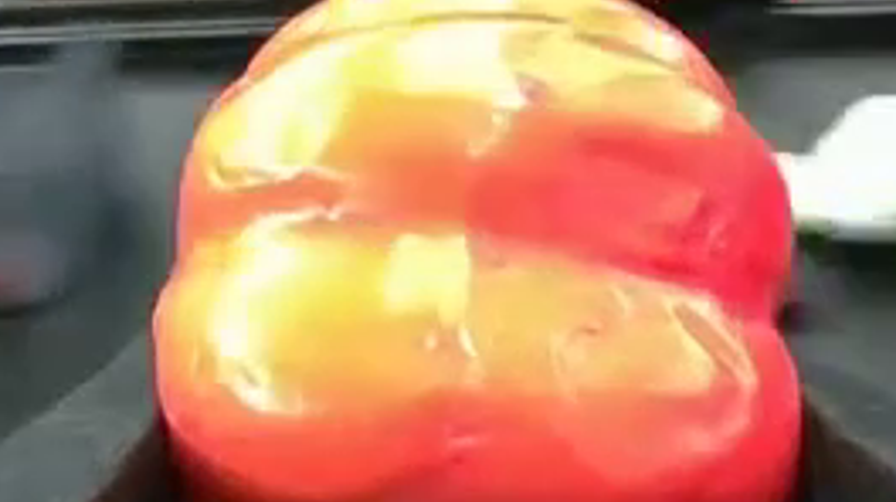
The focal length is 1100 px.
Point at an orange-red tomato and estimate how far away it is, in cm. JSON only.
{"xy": [480, 401], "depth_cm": 8.1}
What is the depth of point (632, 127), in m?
0.091
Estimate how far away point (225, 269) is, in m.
0.091
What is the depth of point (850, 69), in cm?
58.0
